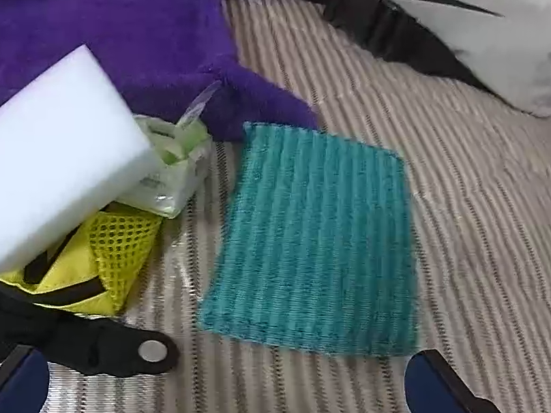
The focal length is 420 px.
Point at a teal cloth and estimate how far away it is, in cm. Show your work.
Pixel: (311, 244)
Endpoints: (224, 227), (416, 258)
Span in pixels = √((416 − 224)² + (258 − 227)²) = 194 px
True span ≈ 8.6 cm
Distance from the camera = focal length × true span ÷ span in pixels = 420 × 8.6 ÷ 194 = 18.6 cm
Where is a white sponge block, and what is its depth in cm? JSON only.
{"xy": [46, 162], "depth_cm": 13.2}
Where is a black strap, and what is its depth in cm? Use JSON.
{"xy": [56, 332], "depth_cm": 15.7}
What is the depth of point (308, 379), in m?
0.159
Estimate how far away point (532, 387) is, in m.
0.154
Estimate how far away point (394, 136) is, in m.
0.242
